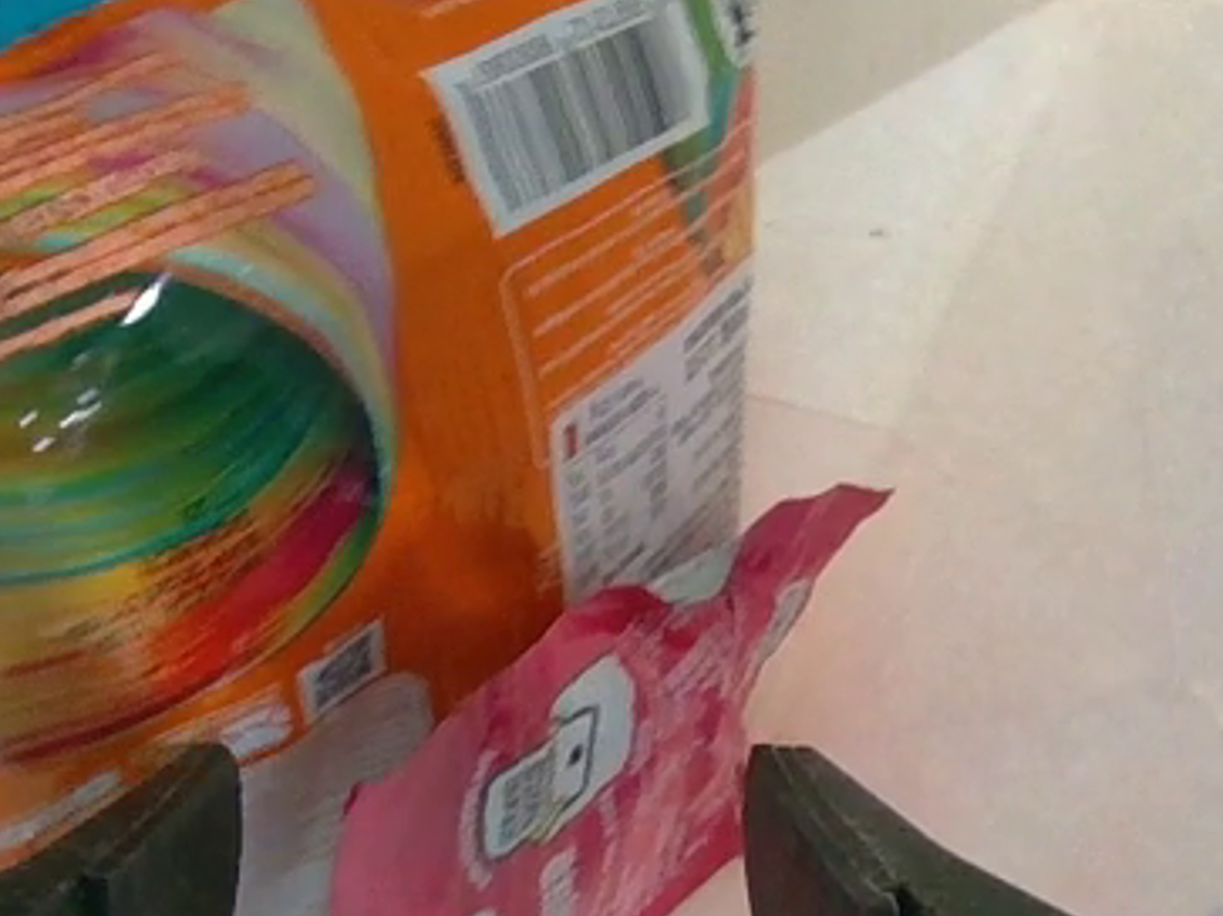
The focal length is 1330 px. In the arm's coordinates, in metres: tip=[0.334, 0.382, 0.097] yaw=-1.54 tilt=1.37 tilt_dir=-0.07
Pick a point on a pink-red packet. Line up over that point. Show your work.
Pink-red packet: at (571, 806)
Spot straight below the gripper: (491, 765)
Error right in the picture: about 0.016 m
Error up in the picture: about 0.002 m
Picture right, in the arm's axes = (cos(yaw), sin(yaw)) = (cos(-1.54), sin(-1.54)) = (0.031, -1.000)
Picture up, in the arm's axes = (-sin(yaw), cos(yaw)) = (1.000, 0.031)
Move = error right * picture right + error up * picture up = 0.016 * (0.031, -1.000) + 0.002 * (1.000, 0.031) = (0.002, -0.016) m
Goal = tip + move = (0.334, 0.382) + (0.002, -0.016) = (0.336, 0.366) m
Length of the move = sqrt(0.002^2 + (-0.016)^2) = 0.016 m
Lined up before moving (within 0.02 m)? 0.016 < 0.02, so yes
